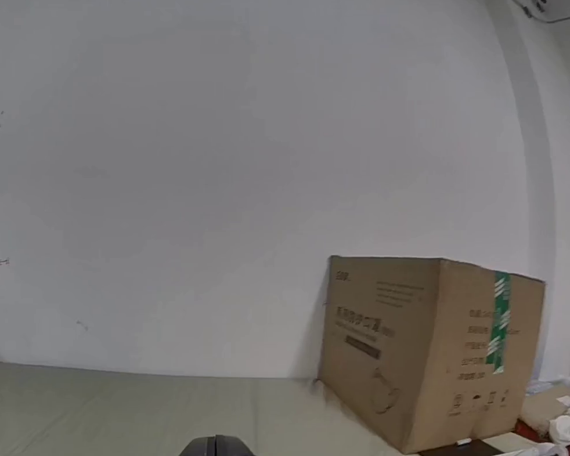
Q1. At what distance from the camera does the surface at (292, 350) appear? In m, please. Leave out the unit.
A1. 1.22

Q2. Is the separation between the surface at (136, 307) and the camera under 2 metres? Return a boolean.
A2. True

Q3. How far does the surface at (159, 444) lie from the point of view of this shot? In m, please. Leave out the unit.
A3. 0.58

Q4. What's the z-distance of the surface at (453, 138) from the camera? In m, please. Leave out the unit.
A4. 1.55

